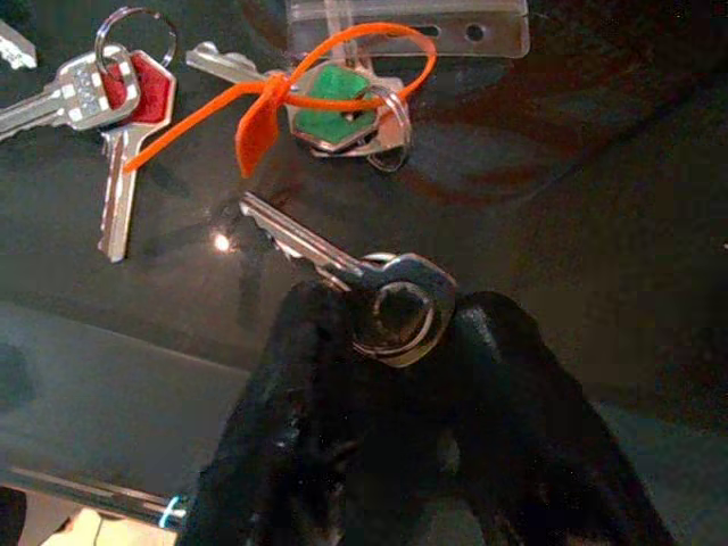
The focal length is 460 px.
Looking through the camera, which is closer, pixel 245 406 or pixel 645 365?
pixel 245 406

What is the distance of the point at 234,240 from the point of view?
0.115 meters

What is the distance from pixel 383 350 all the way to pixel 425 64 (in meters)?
0.072

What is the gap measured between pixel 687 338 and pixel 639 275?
0.057 feet

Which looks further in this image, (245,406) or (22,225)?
(22,225)

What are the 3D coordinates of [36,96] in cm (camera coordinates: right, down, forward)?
(-8.4, -4.4, 11.8)

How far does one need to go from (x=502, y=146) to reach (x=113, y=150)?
0.099 meters

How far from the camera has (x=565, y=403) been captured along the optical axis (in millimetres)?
67

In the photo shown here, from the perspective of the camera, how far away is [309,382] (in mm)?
67

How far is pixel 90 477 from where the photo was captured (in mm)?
108

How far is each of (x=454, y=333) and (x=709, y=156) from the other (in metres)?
0.084

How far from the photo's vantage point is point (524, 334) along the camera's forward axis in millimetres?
80

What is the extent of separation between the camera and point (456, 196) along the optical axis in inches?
4.47

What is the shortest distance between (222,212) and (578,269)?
0.291ft

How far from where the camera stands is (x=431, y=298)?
0.102 meters

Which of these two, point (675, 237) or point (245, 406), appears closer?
point (245, 406)

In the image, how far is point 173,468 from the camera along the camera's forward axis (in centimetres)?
10.8

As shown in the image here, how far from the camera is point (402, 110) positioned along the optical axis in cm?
11.1

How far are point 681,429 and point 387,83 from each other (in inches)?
4.12

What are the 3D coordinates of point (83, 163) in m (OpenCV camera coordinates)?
(-0.073, -0.027, 0.119)

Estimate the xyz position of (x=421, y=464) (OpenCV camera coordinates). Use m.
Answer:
(0.013, 0.044, 0.102)
